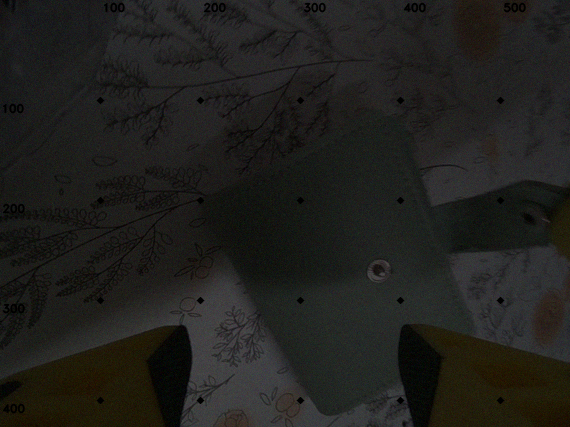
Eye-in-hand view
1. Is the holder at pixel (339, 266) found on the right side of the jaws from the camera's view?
yes
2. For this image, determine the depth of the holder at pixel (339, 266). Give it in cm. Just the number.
12.7
